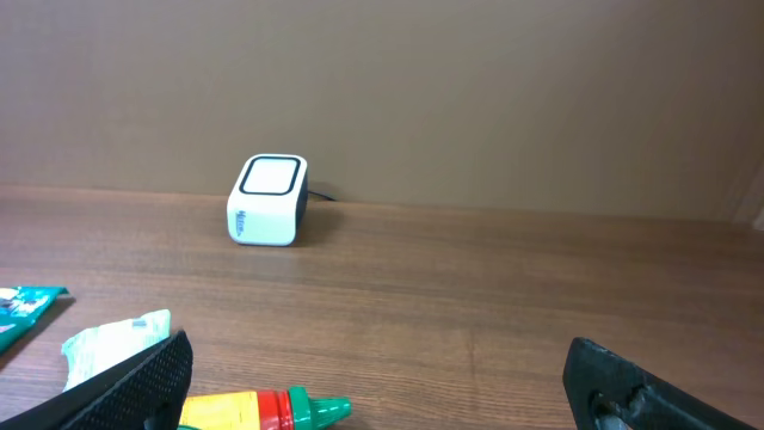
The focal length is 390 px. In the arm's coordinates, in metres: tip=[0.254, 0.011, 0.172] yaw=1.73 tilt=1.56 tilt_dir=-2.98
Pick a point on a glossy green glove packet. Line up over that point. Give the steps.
Glossy green glove packet: at (25, 300)
Going straight down, the gripper lands: below the picture
Offset right in the picture ≈ -0.336 m
Offset up in the picture ≈ 0.223 m
Picture right, in the arm's axes = (cos(yaw), sin(yaw)) = (cos(1.73), sin(1.73)) = (-0.159, 0.987)
Picture up, in the arm's axes = (-sin(yaw), cos(yaw)) = (-0.987, -0.159)
Move = offset right * picture right + offset up * picture up = -0.336 * (-0.159, 0.987) + 0.223 * (-0.987, -0.159) = (-0.167, -0.367) m
New position = tip + move = (0.254, 0.011) + (-0.167, -0.367) = (0.087, -0.356) m
Distance to move = sqrt((-0.167)^2 + (-0.367)^2) = 0.403 m
Lined up before the move (within 0.02 m)? 0.403 >= 0.02, so no
